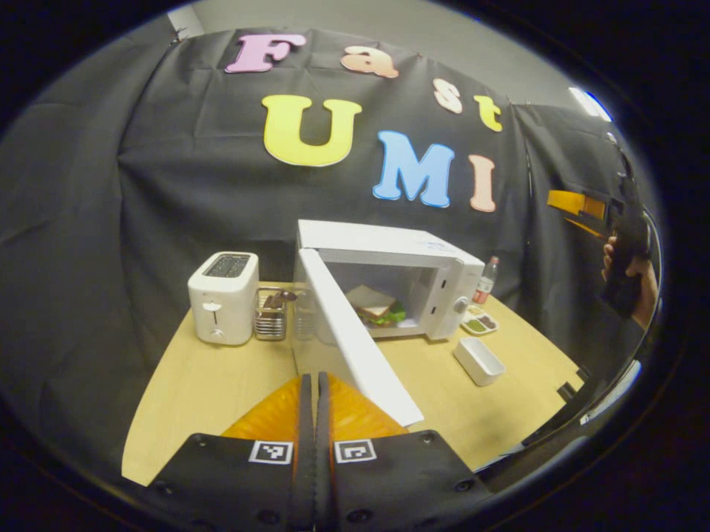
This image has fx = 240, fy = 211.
Depth to the light wooden table near (191, 391), please.
(a) 15 cm (b) 30 cm
=> b
Let me know the depth of the white box-shaped microwave oven near (387, 277).
(a) 68 cm (b) 18 cm (c) 9 cm (d) 35 cm
=> a
What is the distance between the camera and the white toaster near (222, 297)?
(a) 40 cm (b) 69 cm
=> a
How far does the camera sit from pixel (243, 110)?
(a) 56 cm (b) 96 cm
=> a
how about pixel (116, 249), is it farther than 37 cm from the camera
(a) No (b) Yes
=> b
What's the z-distance of pixel (223, 98) from the camera?
(a) 51 cm (b) 76 cm
=> a
Given 20 cm, is pixel (183, 362) nearer the camera than that?
(a) Yes (b) No
=> b
